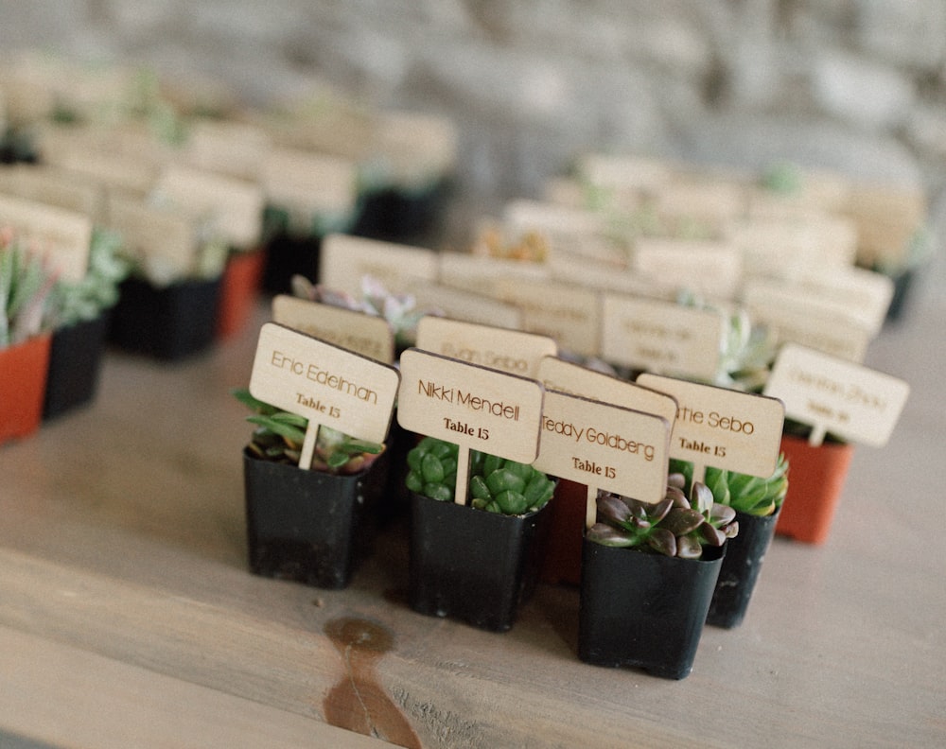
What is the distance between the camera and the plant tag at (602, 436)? 64.9 cm.
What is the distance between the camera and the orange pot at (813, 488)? 76.8 cm.
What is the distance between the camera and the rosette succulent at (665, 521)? 65.4 cm.
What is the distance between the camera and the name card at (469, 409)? 66.2 cm.
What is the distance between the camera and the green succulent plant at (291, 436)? 69.0 cm.
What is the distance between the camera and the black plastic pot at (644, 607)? 65.5 cm.
